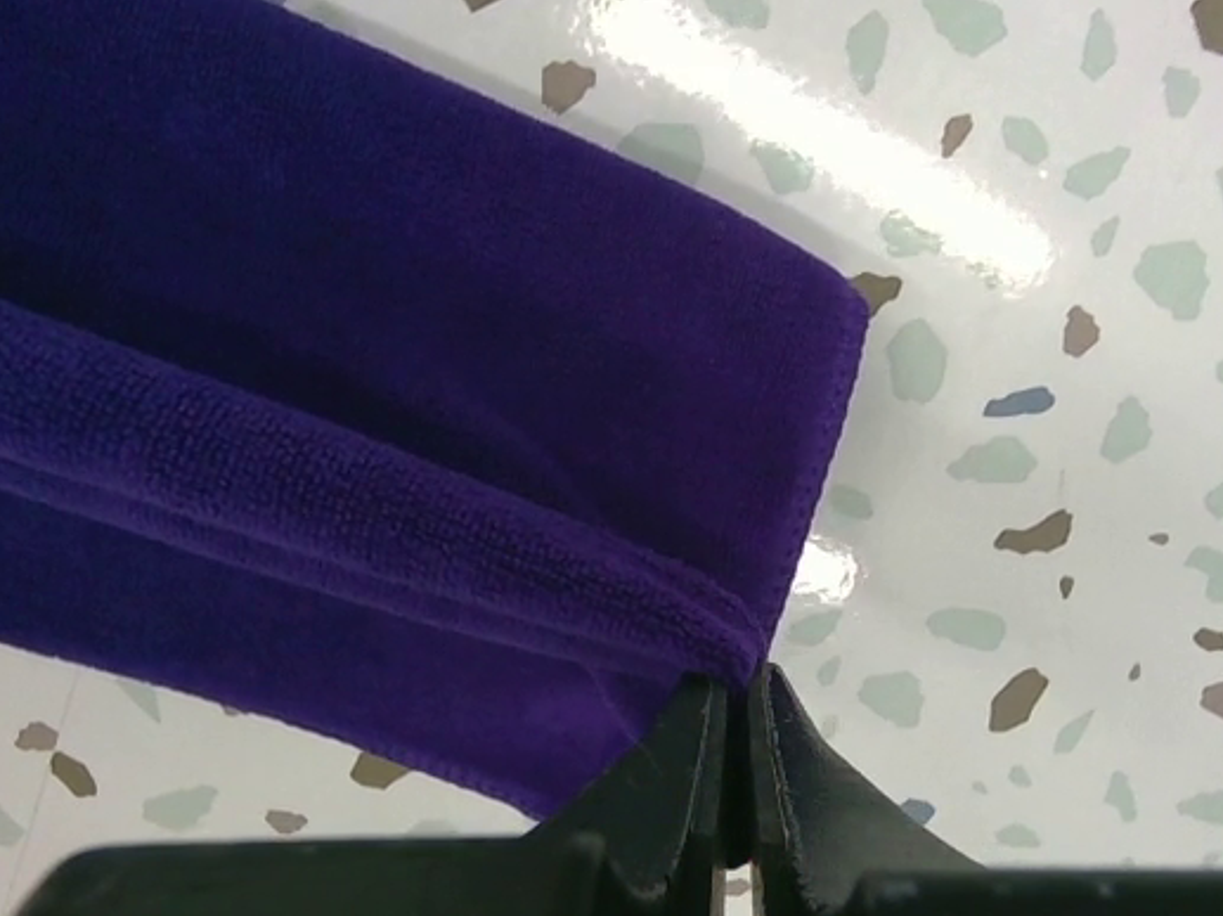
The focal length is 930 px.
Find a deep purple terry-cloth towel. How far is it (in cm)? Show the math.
Pixel: (557, 474)
Edge pixels: (246, 707), (447, 83)
Apparent size = √((447 − 246)² + (707 − 83)²) = 656 px
Real size ≈ 14.0 cm
Depth = focal length × real size ÷ apparent size = 930 × 14.0 ÷ 656 = 19.8 cm
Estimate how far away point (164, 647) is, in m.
0.20
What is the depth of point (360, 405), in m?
0.18
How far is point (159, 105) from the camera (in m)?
0.17
